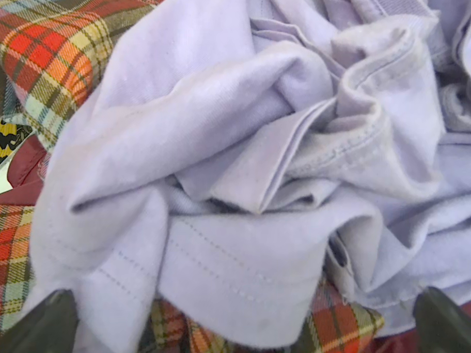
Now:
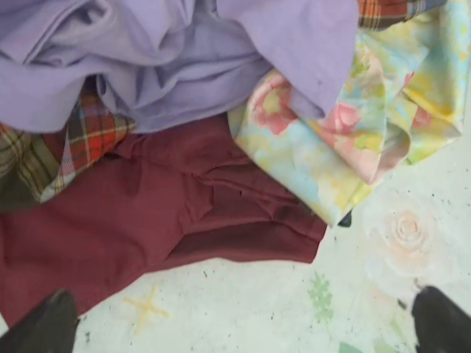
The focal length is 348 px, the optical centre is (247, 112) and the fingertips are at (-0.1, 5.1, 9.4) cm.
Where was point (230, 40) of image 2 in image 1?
out of view
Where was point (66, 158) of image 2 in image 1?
out of view
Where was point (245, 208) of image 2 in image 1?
out of view
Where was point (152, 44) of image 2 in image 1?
[422, 159]
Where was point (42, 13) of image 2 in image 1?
[259, 142]
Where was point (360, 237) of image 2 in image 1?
out of view
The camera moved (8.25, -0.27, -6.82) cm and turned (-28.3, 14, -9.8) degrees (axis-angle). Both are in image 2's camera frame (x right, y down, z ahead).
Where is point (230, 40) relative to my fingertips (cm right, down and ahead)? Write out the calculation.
Match in image 1: out of view, so can't triangulate
Depth ≈ 24.7 cm
Right of the camera ≈ -1.2 cm
Down from the camera ≈ -4.8 cm
Offset = (right, down, depth) − fingertips = (-1.2, -4.8, 24.7) − (-0.1, 5.1, 9.4) = (-1.1, -9.9, 15.3) cm
Between the fingers? no
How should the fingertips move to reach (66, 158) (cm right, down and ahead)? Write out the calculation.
Match in image 1: out of view, so can't triangulate
Depth ≈ 21.2 cm
Right of the camera ≈ -11.0 cm
Down from the camera ≈ 2.6 cm
Offset = (right, down, depth) − fingertips = (-11.0, 2.6, 21.2) − (-0.1, 5.1, 9.4) = (-10.9, -2.5, 11.8) cm
Between the fingers? no
